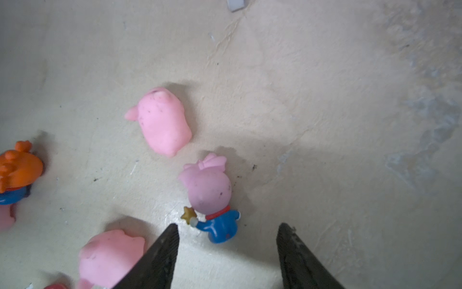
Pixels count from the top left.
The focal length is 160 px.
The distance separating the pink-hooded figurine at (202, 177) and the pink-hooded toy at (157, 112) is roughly 4.8 centimetres.
